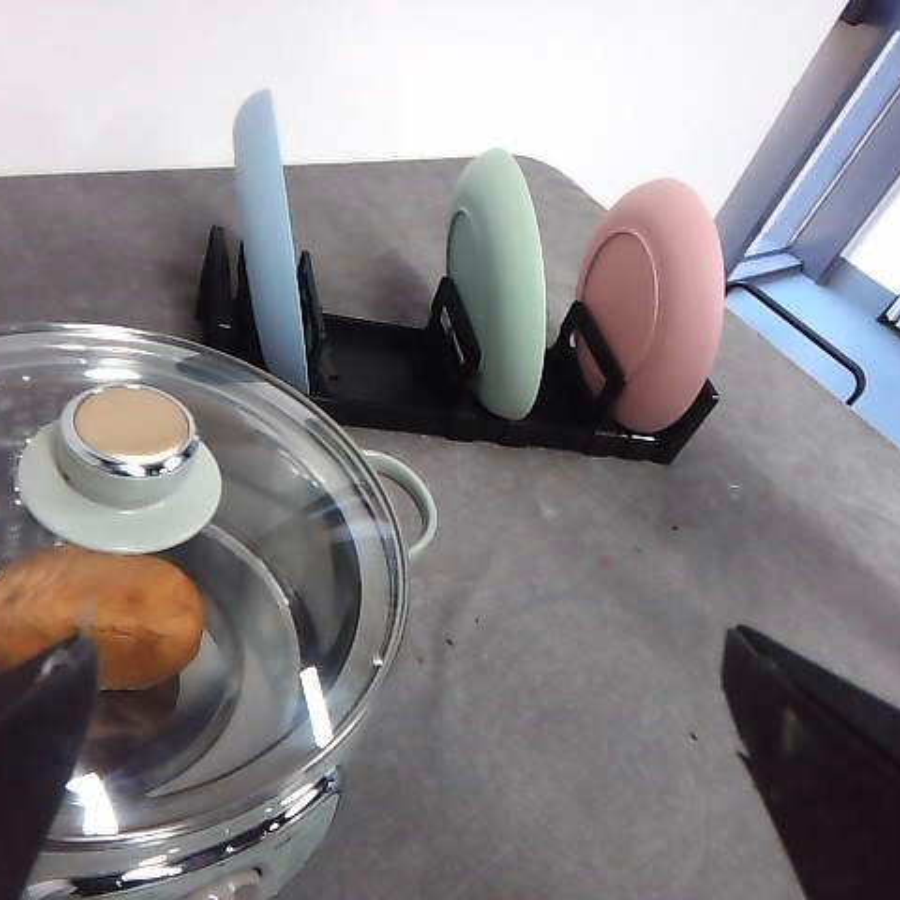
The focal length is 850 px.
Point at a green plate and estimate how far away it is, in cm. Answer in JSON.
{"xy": [495, 254], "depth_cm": 57.3}
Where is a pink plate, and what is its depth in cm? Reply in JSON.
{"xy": [649, 285], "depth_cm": 63.1}
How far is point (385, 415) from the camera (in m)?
0.64
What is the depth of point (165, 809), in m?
0.28
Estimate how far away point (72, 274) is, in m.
0.66
